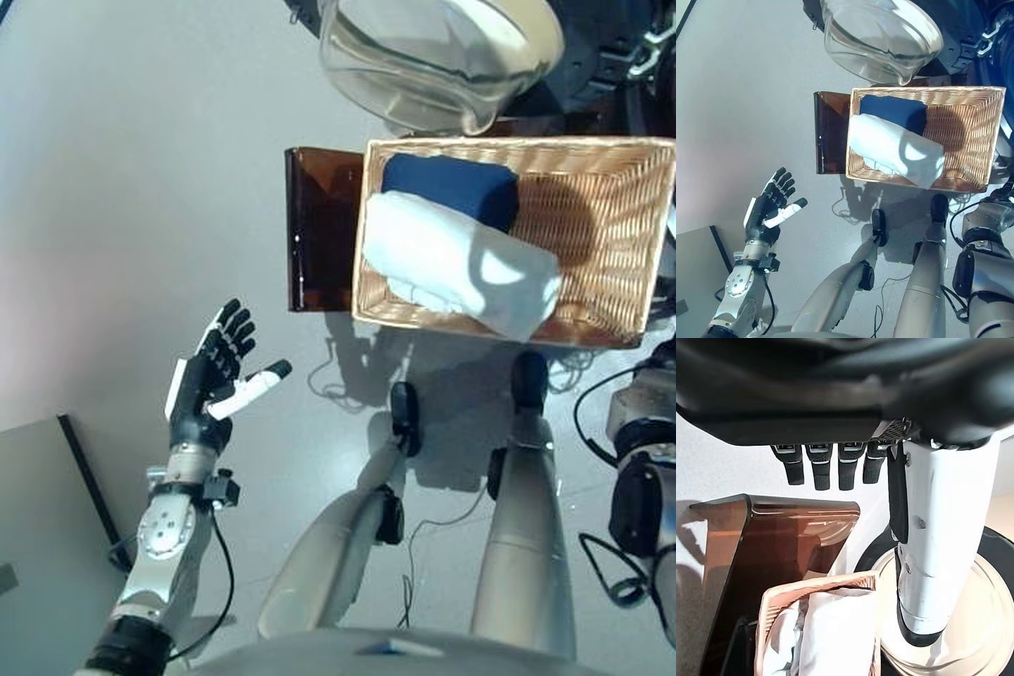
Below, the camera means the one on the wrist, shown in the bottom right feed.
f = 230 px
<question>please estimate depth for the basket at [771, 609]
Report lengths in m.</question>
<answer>About 0.322 metres.</answer>
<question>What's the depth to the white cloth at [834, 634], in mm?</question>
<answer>About 303 millimetres.</answer>
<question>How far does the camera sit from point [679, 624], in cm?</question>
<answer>About 48.1 centimetres.</answer>
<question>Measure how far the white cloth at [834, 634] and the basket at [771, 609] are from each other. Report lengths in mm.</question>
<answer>About 96 millimetres.</answer>
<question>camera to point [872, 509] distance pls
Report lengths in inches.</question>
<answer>About 45.5 inches.</answer>
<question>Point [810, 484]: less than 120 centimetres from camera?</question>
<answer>Yep.</answer>
